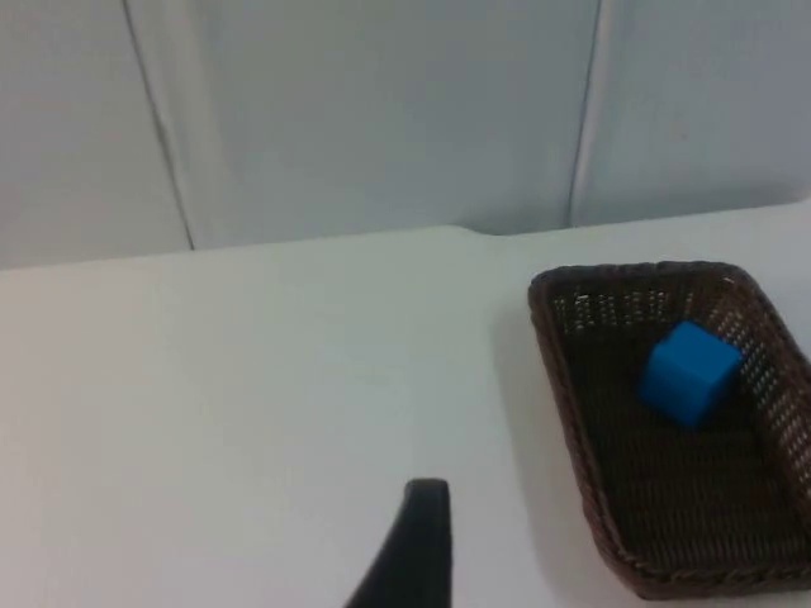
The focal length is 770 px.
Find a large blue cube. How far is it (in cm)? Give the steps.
Location: (688, 371)
Opposite edges: (663, 413), (710, 333)
Apparent span = √((710 - 663)² + (413 - 333)²) = 93 px
Actual span ≈ 7.2 cm
Distance from the camera = focal length × actual span / apparent span = 770 × 7.2 / 93 = 59.6 cm
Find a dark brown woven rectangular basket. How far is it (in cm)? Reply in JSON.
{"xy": [577, 417], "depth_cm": 53.7}
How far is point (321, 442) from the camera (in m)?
0.61
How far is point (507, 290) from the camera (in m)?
0.74
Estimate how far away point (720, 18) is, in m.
0.71
